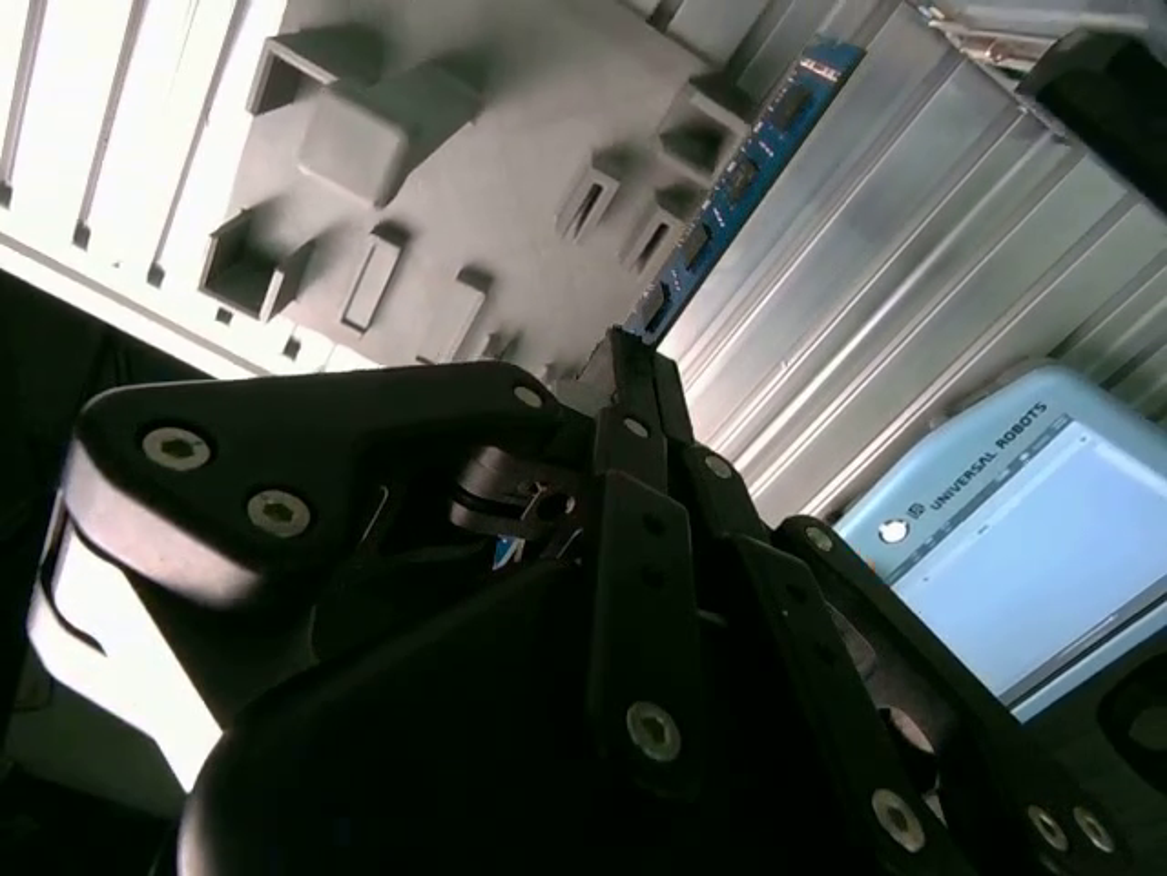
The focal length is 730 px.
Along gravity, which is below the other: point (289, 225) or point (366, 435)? The one that's lower is point (289, 225).
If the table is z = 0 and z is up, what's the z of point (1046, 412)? Measured up from the table, point (1046, 412) is at 1.4 in.
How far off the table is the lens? The camera is 14.2 in above the table.
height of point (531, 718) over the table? Point (531, 718) is 12.5 in above the table.
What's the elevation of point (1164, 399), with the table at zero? Relative to the table, the height of point (1164, 399) is 0.0 in.
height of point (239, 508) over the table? Relative to the table, the height of point (239, 508) is 12.0 in.
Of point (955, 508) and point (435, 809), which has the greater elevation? The one that's higher is point (435, 809).
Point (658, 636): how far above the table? Measured up from the table, point (658, 636) is at 12.0 in.
